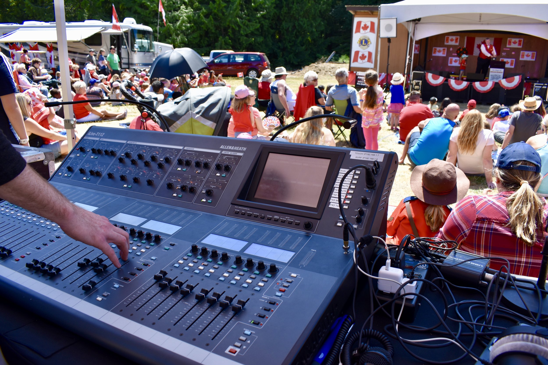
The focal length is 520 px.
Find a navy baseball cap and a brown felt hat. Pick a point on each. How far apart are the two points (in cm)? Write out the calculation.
Navy baseball cap: at (519, 156), depth ≈ 272.4 cm
Brown felt hat: at (439, 182), depth ≈ 324.3 cm
Gap in the image plane ≈ 28.8 cm
Depth gap = 324.3 - 272.4 = 51.9 cm
Straight-line distance = √(gap in the image plane² + depth gap²) = √(28.8² + 51.9²) = 59.4 cm
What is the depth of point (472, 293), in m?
1.917
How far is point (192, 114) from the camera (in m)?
4.815
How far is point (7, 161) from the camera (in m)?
1.714
